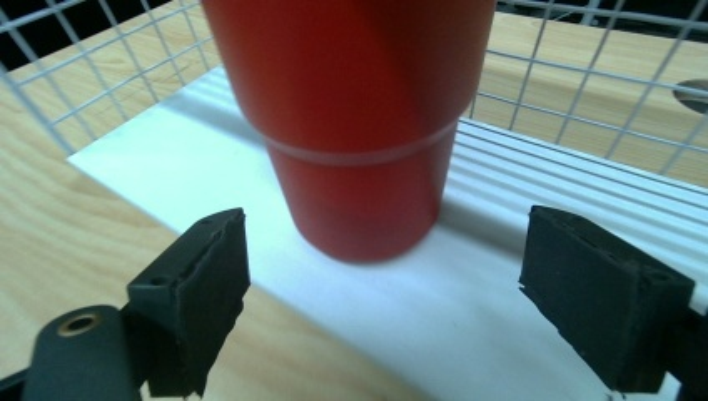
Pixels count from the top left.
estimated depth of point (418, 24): 9 cm.
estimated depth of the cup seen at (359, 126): 11 cm.
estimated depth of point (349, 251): 17 cm.
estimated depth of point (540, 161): 22 cm.
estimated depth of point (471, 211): 20 cm.
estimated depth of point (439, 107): 11 cm.
